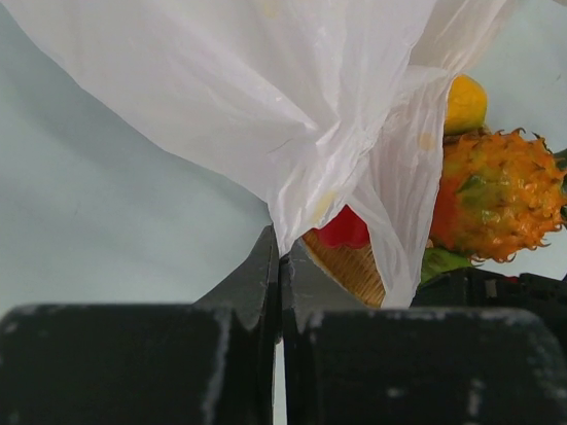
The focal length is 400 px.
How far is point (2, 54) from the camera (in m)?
0.268
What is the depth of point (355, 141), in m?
0.165
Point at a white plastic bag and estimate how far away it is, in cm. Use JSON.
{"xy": [260, 61], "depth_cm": 18.0}
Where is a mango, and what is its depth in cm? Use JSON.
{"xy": [464, 102], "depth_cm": 29.1}
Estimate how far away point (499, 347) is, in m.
0.031
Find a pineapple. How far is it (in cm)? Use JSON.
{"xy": [493, 193], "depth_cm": 26.5}
